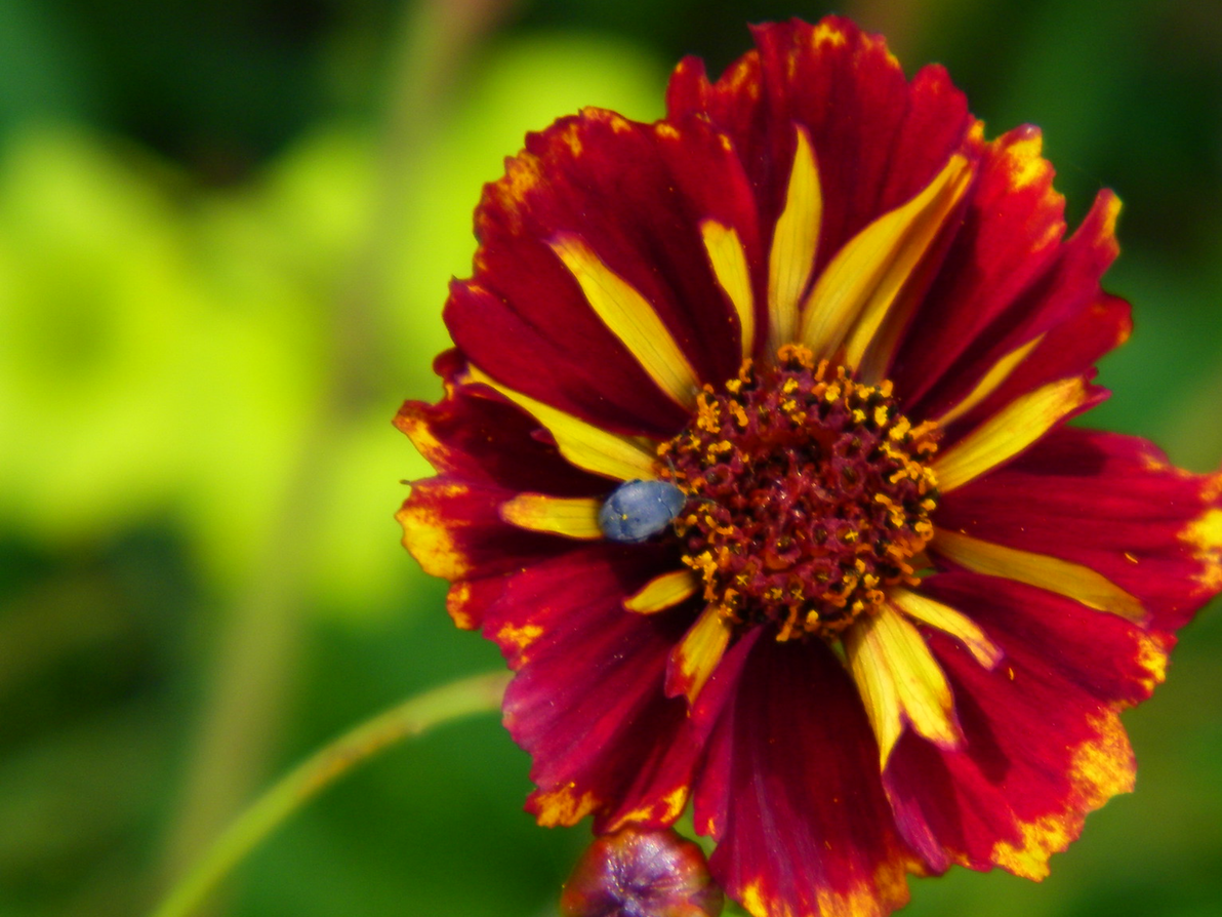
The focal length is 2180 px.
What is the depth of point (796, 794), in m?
0.096
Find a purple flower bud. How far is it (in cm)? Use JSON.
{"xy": [640, 907], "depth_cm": 9.0}
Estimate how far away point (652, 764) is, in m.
0.094
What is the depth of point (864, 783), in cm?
9.7
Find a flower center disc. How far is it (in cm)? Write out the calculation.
Location: (802, 495)
Edges: (784, 347), (819, 635)
Size in the image = sqrt((819 - 784)**2 + (635 - 347)**2) = 290 px
Actual size ~ 1.3 cm
Depth = focal length * actual size / size in the image = 2180 * 1.3 / 290 = 9.8 cm
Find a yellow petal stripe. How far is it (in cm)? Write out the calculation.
Location: (795, 245)
Edges: (774, 352), (801, 126)
Size in the image = sqrt((801 - 774)**2 + (352 - 126)**2) = 228 px
Actual size ~ 1.0 cm
Depth = focal length * actual size / size in the image = 2180 * 1.0 / 228 = 9.6 cm
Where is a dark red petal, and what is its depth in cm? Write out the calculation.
Location: (628, 236)
Edges: (536, 396), (679, 120)
Size in the image = sqrt((679 - 536)**2 + (396 - 120)**2) = 311 px
Actual size ~ 1.4 cm
Depth = focal length * actual size / size in the image = 2180 * 1.4 / 311 = 9.8 cm
